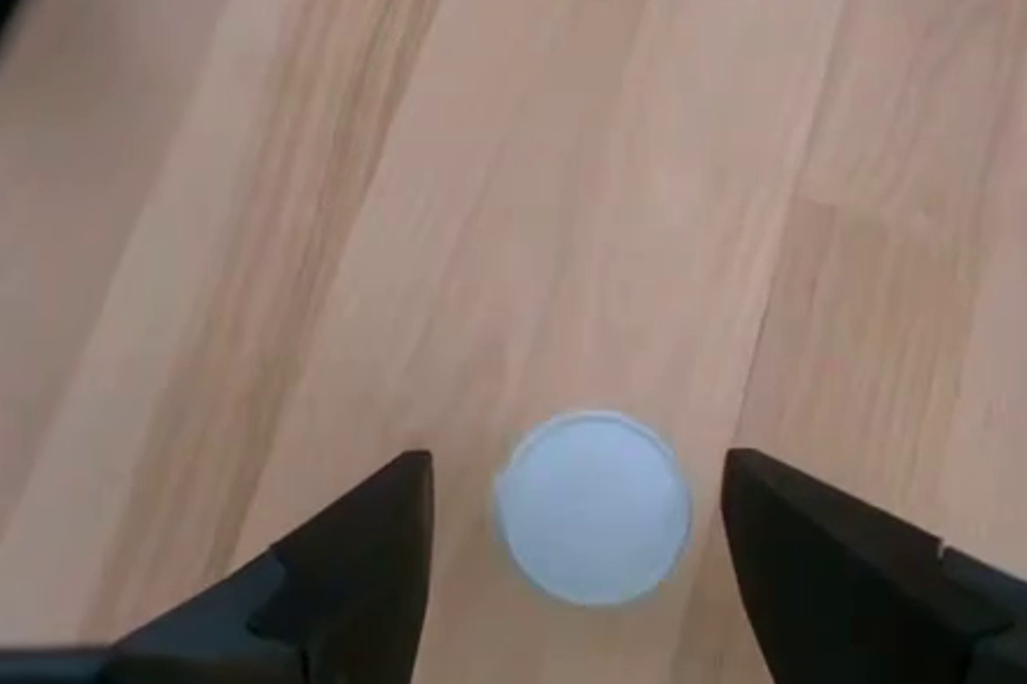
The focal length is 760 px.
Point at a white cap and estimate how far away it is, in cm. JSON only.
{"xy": [589, 489], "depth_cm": 10.0}
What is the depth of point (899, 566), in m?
0.07
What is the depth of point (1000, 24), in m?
0.19
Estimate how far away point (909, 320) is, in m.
0.17
